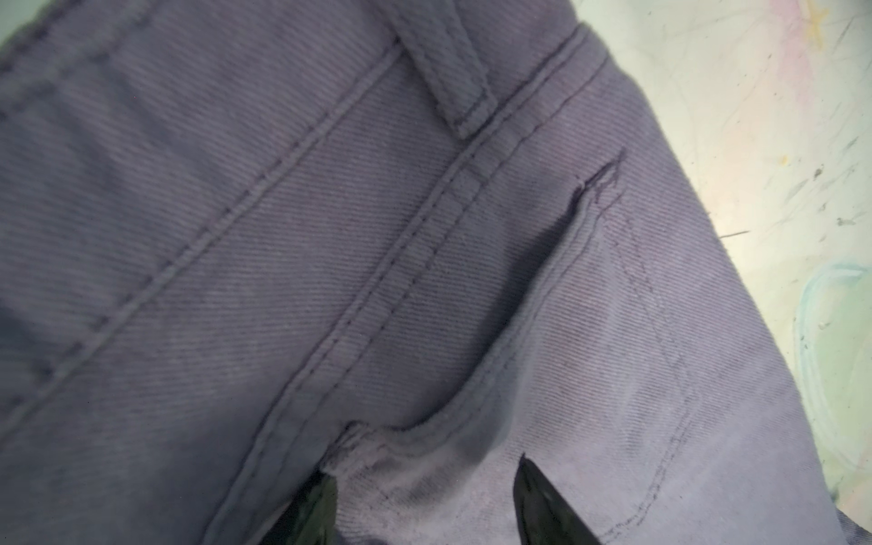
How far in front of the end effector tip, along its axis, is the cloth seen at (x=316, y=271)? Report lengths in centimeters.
0.9 cm.

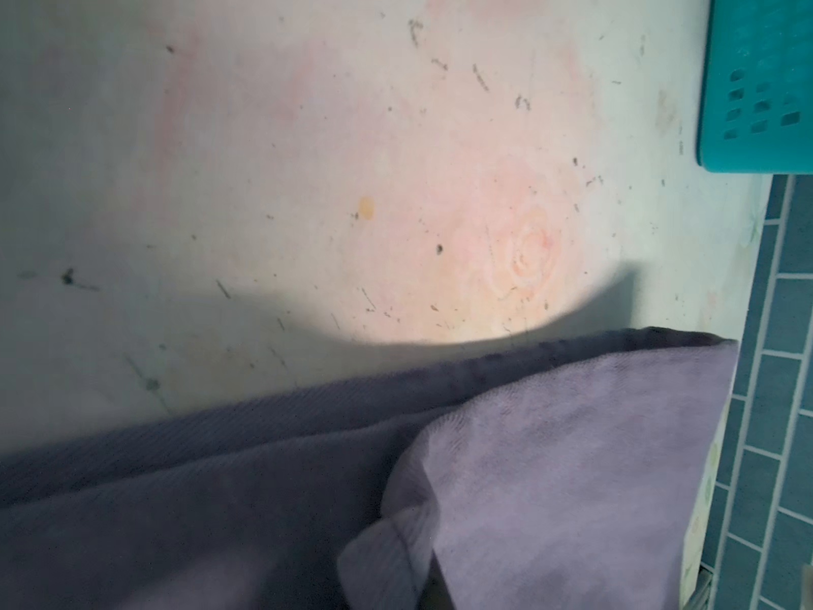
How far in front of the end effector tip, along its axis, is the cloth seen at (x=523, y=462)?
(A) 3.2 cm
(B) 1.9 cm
(A) 3.2 cm

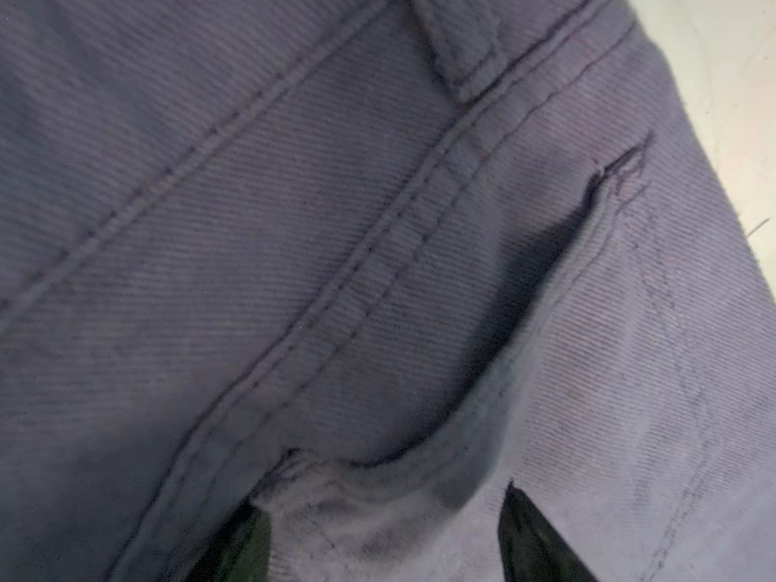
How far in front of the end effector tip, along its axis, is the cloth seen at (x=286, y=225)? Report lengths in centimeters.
1.2 cm.

